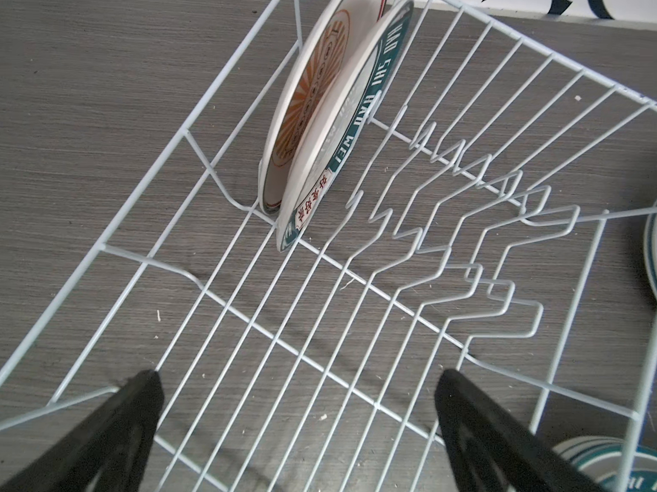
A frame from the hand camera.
How far laterally do the gripper fingers have to travel to be aligned with the white plate at pixel (314, 68)? Reply in plain English.

1.2 cm right to line up with the white plate at pixel (314, 68).

In the wrist-mounted camera's picture, how far above or below the tool's aim does the white plate at pixel (314, 68) appear? Reply in plain English.

Target offset 9.0 cm up.

How far ahead of your fingertips is the white plate at pixel (314, 68), counting only the way the gripper faces? Reply in plain English.

11.1 cm or so.

